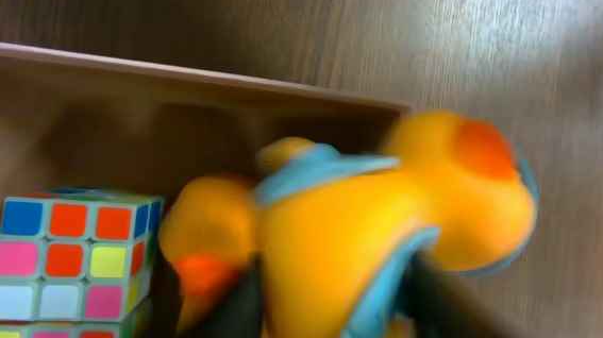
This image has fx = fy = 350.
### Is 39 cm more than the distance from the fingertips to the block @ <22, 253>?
yes

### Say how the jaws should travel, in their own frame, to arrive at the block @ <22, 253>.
left: 14.7 cm, down: 4.2 cm, forward: 5.0 cm

